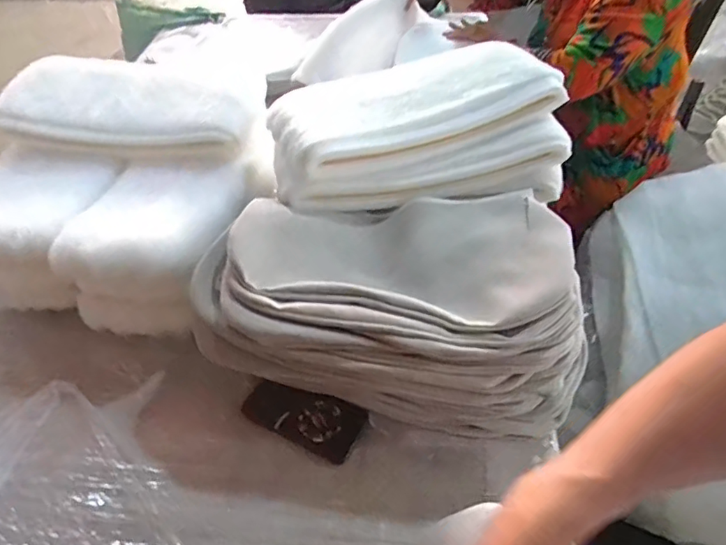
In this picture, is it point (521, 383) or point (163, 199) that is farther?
point (163, 199)

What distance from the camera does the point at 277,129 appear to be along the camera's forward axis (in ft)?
2.70

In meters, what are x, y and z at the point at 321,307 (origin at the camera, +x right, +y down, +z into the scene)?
(-0.050, 0.042, 0.635)

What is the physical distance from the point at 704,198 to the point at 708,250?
0.12 metres

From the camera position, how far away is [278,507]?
64.8 cm

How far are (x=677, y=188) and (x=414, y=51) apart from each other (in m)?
0.69

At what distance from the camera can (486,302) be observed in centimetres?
63.6

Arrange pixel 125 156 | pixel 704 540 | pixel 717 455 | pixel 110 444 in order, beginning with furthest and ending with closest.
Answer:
1. pixel 704 540
2. pixel 125 156
3. pixel 110 444
4. pixel 717 455

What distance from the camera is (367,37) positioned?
126.7 cm

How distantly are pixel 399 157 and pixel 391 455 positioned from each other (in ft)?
1.41

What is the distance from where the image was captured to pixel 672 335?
1006 millimetres

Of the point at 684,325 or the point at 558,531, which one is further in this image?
the point at 684,325

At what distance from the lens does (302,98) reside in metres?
0.87

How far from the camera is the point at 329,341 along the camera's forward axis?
631mm

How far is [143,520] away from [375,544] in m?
0.28

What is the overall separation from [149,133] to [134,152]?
43 millimetres

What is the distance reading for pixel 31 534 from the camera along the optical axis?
0.64m

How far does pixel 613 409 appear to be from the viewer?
14.70 inches

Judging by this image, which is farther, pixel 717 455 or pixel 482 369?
pixel 482 369

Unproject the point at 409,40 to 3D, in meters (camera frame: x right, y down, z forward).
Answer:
(0.117, -0.583, 1.337)

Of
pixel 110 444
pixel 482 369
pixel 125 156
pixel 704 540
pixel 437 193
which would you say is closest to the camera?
pixel 482 369

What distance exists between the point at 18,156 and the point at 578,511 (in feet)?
3.29

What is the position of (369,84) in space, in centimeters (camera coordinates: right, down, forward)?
(1.2, -32.9, 93.6)
